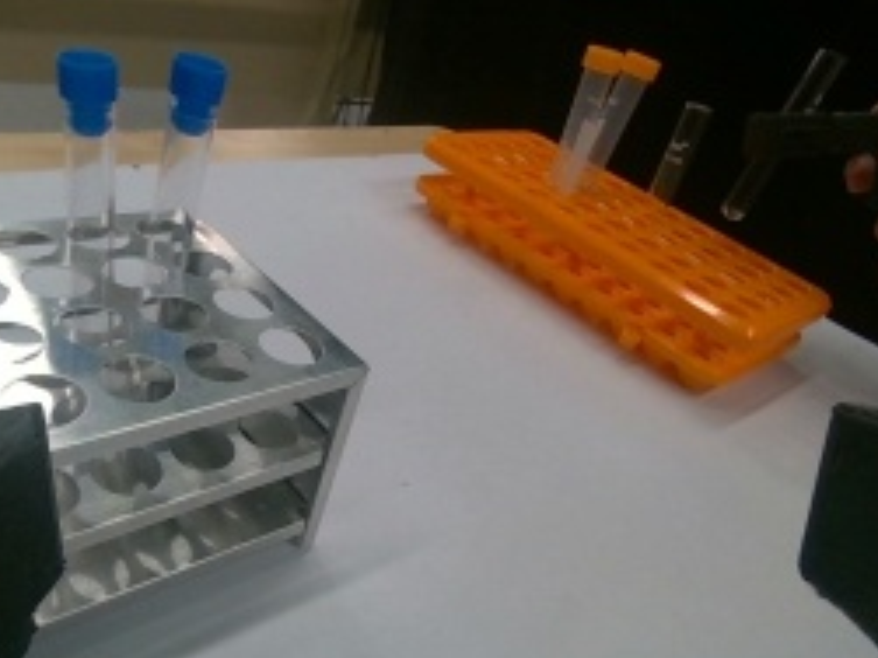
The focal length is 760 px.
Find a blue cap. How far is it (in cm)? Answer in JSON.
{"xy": [85, 64], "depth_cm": 20.3}
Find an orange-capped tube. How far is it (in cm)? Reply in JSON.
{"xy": [599, 57], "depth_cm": 42.3}
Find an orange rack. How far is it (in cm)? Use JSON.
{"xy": [662, 281], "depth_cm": 39.9}
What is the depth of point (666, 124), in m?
1.218
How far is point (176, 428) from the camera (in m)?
0.182
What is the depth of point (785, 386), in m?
0.449
